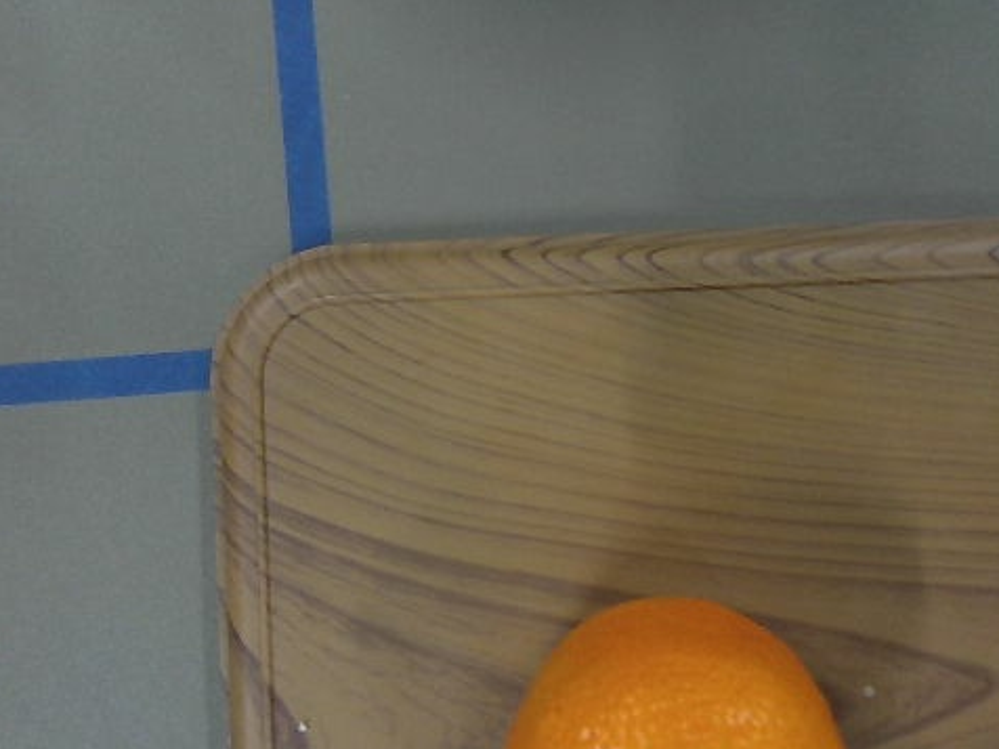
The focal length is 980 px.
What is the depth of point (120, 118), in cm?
24.2
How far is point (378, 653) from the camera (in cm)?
22.9
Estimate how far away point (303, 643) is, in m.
0.23
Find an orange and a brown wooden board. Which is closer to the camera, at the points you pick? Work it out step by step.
Orange: pixel (670, 699), depth ≈ 18.7 cm
Brown wooden board: pixel (926, 443), depth ≈ 22.7 cm
Compare the depths: 18.7 < 22.7
Closer to the camera: orange
